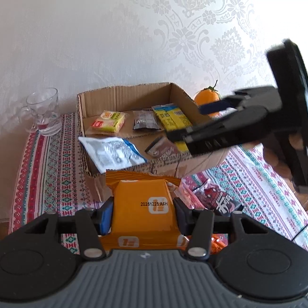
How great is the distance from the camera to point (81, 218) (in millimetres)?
83

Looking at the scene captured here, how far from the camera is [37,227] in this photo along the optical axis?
7.2 cm

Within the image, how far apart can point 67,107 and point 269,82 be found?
2.700 feet

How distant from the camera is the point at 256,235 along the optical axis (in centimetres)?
6.4

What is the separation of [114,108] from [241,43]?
1.589ft

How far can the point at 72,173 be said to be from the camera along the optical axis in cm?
30.1

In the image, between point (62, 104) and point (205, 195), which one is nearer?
point (205, 195)

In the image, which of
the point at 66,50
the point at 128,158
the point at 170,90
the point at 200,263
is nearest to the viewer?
the point at 200,263

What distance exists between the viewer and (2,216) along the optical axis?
0.574 m

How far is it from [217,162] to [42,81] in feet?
1.463

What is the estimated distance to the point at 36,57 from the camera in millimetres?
302

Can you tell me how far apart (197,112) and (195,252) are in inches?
14.19

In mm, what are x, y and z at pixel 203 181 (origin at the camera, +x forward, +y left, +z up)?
(320, -92, -52)

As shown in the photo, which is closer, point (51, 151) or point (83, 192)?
point (83, 192)

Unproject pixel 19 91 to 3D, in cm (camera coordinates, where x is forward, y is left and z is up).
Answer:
(33.1, 33.9, 16.4)

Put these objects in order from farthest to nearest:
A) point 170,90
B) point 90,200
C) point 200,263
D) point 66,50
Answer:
point 170,90 > point 66,50 > point 90,200 > point 200,263

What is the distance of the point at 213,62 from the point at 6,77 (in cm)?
59.8

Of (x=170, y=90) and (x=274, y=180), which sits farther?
(x=170, y=90)

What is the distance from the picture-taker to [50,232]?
0.217ft

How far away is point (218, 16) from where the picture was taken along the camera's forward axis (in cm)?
37.7

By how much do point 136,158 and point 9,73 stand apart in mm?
384

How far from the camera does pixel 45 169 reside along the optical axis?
30.0 centimetres

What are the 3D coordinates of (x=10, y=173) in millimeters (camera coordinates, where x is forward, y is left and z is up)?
(465, 499, -62)
